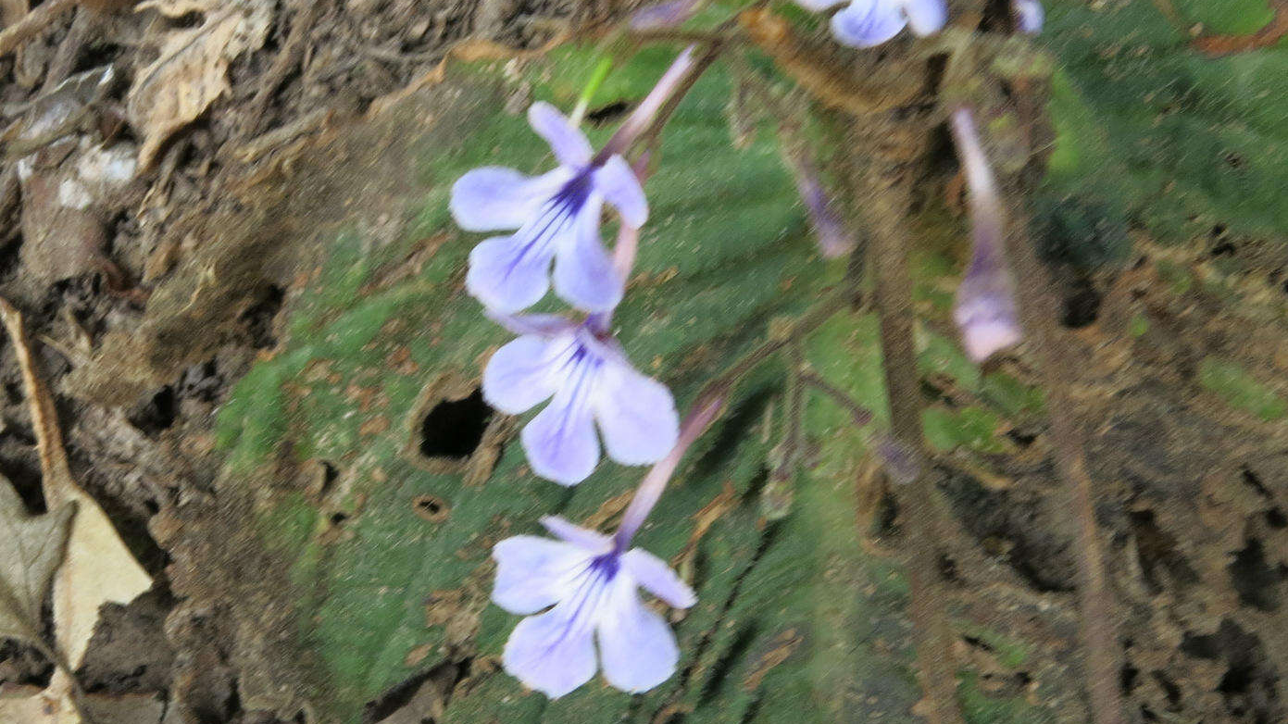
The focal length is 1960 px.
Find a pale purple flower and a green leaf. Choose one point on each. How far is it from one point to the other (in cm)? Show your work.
Pale purple flower: at (596, 594), depth ≈ 19.1 cm
Green leaf: at (767, 589), depth ≈ 22.6 cm
Gap in the image plane ≈ 1.7 cm
Depth gap = 22.6 - 19.1 = 3.5 cm
Distance = sqrt(gap in the image plane^2 + depth gap^2) = sqrt(1.7^2 + 3.5^2) = 3.9 cm
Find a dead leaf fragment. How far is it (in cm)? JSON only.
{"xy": [205, 42], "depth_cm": 22.8}
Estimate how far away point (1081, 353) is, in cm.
21.0
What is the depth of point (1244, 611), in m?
0.221
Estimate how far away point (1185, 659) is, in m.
0.223
